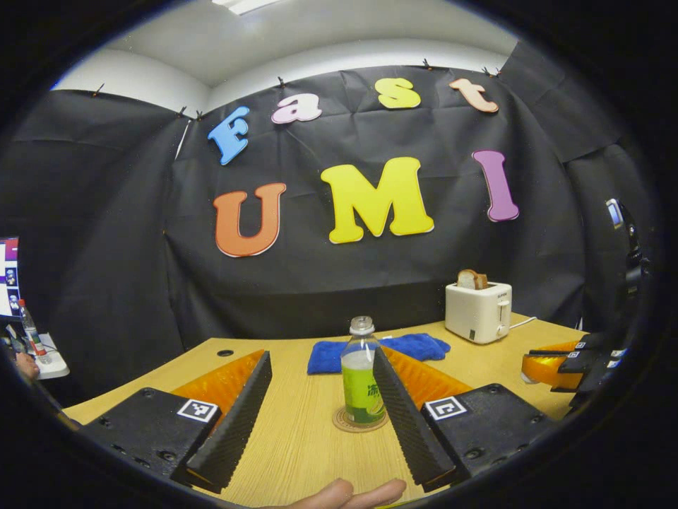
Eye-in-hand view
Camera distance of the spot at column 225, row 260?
Approximately 70.2 centimeters.
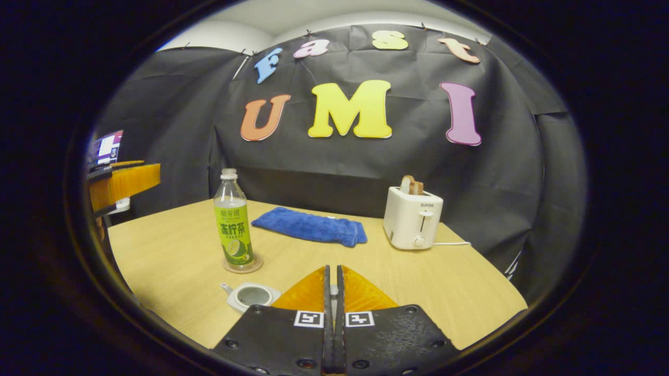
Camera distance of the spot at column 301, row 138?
Approximately 74.6 centimeters.
